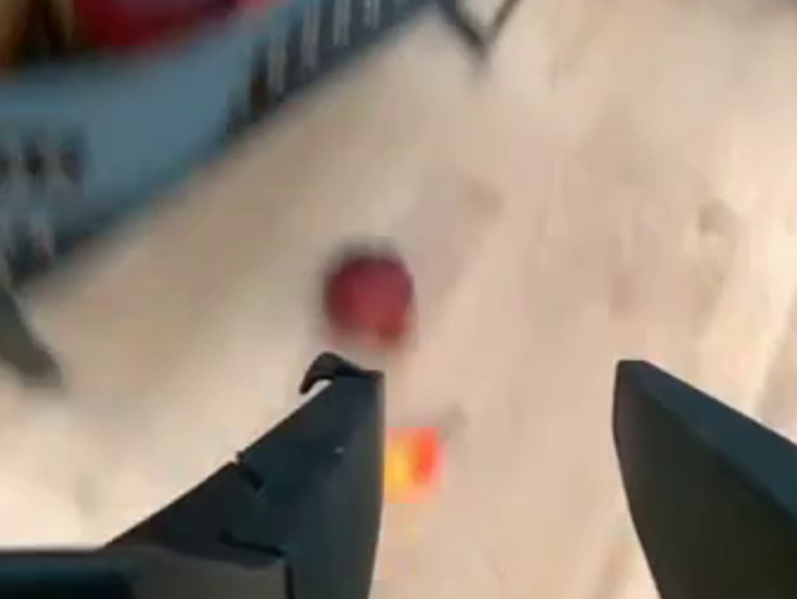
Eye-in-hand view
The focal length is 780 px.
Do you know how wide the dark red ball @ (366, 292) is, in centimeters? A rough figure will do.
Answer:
4
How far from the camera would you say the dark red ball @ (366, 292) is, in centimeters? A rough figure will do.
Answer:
36
